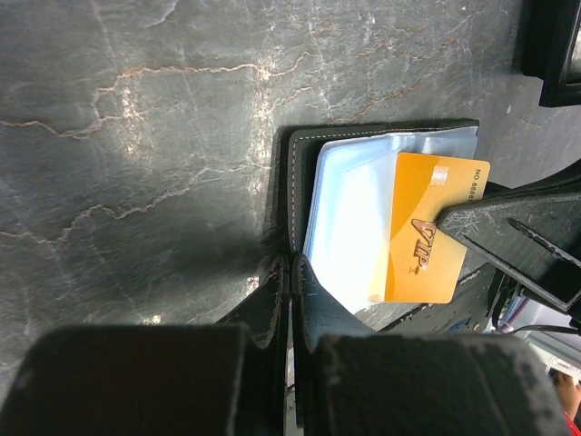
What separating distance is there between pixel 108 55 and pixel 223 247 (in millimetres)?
70

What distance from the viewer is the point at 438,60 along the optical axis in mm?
177

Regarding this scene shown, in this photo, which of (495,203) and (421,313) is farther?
(421,313)

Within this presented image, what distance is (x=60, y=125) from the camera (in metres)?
0.084

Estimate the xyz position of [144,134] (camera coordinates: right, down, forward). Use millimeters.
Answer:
(-42, -23, 98)

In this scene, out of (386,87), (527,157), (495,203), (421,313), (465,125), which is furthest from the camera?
(527,157)

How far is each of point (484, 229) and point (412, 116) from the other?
0.071m

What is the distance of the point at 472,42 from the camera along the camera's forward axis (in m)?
0.193

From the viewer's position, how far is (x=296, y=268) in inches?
5.06

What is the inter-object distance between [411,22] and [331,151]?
70 mm

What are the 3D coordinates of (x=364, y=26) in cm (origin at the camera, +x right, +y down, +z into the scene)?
(2.7, -7.4, 13.7)

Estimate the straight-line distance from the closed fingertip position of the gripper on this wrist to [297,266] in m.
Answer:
0.019

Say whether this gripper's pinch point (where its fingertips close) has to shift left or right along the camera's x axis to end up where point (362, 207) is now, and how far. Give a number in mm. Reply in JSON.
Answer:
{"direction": "right", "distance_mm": 34}

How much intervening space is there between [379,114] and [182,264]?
107mm

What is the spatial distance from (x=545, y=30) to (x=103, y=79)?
0.842 feet

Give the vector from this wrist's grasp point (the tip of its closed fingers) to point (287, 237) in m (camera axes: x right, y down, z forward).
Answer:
(-0.002, -0.012, 0.001)

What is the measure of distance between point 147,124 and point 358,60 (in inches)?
3.43

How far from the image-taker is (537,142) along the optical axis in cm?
33.4

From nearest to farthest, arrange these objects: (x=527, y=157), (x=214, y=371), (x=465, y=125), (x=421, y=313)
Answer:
(x=214, y=371), (x=465, y=125), (x=421, y=313), (x=527, y=157)

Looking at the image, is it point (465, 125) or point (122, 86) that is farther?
point (465, 125)

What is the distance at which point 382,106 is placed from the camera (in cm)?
16.1

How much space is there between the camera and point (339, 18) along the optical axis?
0.128 meters

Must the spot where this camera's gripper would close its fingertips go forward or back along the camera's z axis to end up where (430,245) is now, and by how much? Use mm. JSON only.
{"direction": "forward", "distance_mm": 47}

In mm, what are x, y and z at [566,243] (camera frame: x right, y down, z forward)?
(144, 13, 188)

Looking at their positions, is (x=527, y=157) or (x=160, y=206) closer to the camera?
(x=160, y=206)

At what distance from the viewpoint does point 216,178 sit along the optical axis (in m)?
0.118

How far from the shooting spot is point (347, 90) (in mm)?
143
